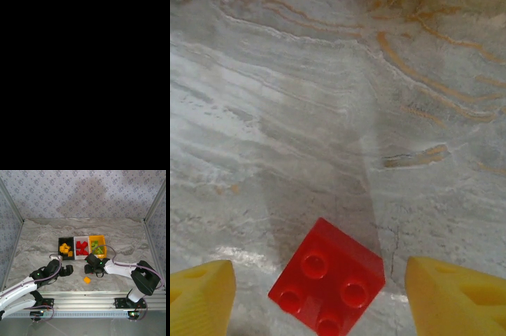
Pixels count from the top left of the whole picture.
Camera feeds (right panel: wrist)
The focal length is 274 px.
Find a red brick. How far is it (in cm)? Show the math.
Location: (329, 279)
Opposite edges: (302, 322), (357, 242)
Span in pixels = √((357 − 302)² + (322 − 242)²) = 97 px
Actual span ≈ 3.5 cm
Depth = focal length × actual span ÷ span in pixels = 274 × 3.5 ÷ 97 = 9.9 cm
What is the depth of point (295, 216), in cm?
11.6
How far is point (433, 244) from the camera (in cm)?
10.7
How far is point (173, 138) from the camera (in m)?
0.124
